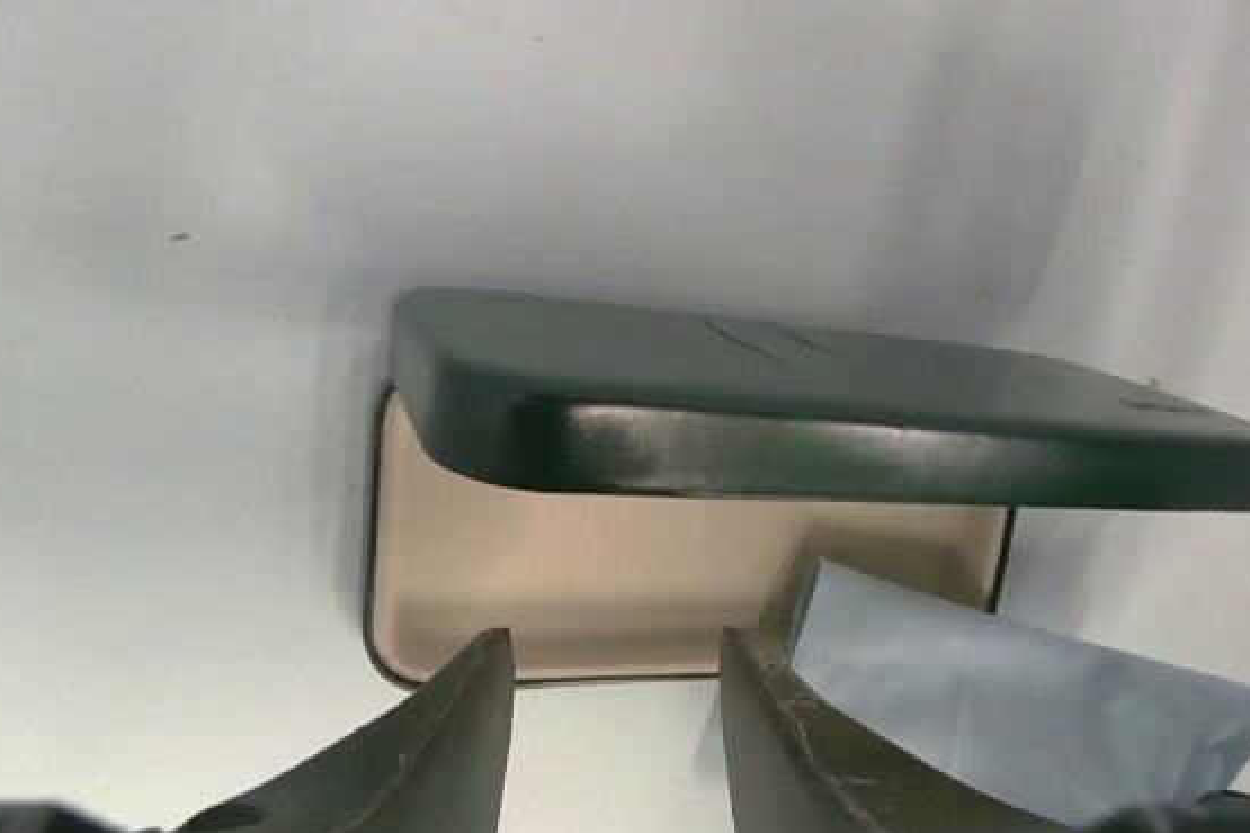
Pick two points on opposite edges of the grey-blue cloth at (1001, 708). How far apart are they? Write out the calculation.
True span ~ 12.3 cm
Opposite edges: (793, 647), (1233, 777)
Span in pixels = sqrt((1233 - 793)**2 + (777 - 647)**2) = 459 px
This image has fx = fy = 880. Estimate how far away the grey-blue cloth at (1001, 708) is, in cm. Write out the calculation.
Distance = focal length * true span / span in pixels = 880 * 12.3 / 459 = 23.6 cm
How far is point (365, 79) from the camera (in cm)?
16.6
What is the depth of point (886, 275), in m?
0.216
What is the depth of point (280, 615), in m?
0.184
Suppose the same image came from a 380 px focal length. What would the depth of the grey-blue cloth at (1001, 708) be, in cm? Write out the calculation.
Distance = focal length * true span / span in pixels = 380 * 12.3 / 459 = 10.2 cm
